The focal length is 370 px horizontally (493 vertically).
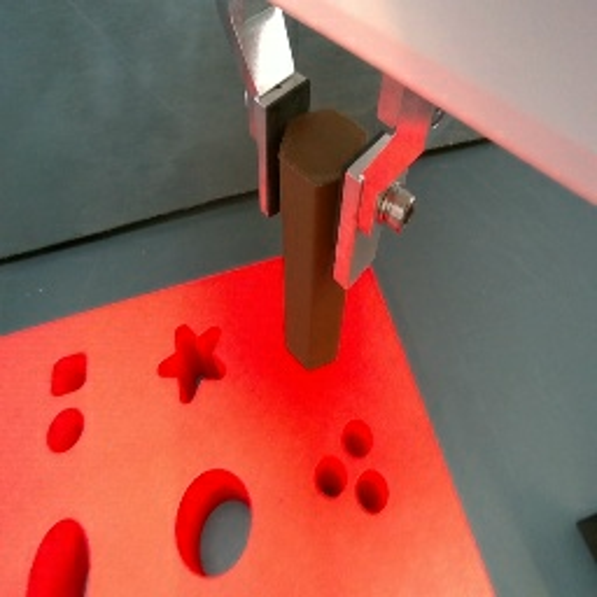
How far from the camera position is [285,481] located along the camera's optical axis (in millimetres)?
176

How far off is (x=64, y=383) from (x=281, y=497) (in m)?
0.137

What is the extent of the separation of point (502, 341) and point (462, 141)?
0.165 metres

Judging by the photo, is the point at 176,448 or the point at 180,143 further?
the point at 180,143

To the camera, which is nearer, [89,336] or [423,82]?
[423,82]

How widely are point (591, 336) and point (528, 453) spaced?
0.308ft

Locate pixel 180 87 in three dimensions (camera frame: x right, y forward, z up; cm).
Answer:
(-9.1, 29.8, 13.2)

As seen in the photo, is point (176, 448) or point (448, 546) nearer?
point (448, 546)

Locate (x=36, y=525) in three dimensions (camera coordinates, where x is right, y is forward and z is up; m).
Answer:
(-0.119, 0.168, -0.079)

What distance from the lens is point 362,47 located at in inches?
2.94

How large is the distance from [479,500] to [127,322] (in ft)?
0.739

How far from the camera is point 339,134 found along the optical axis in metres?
0.131

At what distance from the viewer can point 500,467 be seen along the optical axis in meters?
0.225

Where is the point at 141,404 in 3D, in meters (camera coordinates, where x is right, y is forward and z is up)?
(-0.080, 0.194, -0.041)

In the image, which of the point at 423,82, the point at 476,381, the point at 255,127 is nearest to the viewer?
the point at 423,82

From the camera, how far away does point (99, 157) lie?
297 millimetres

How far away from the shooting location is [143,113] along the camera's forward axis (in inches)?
11.69

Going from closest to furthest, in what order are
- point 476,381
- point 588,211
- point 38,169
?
point 476,381
point 38,169
point 588,211

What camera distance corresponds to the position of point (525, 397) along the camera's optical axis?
24.5 centimetres

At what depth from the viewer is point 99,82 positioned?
288 mm

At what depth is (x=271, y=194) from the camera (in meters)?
0.145

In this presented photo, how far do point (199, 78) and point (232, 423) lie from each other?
22.0 centimetres

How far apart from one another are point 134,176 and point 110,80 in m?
0.057
